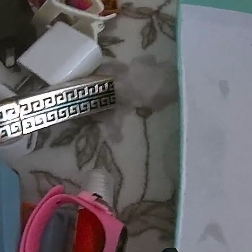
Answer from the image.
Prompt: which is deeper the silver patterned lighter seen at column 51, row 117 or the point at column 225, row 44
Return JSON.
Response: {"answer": "point at column 225, row 44"}

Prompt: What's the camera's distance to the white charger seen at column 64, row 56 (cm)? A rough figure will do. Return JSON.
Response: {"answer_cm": 18}

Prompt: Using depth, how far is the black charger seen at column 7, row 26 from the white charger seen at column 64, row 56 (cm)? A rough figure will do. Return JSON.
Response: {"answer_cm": 5}

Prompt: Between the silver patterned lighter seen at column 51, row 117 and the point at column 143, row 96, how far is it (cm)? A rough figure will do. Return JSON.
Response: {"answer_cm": 6}

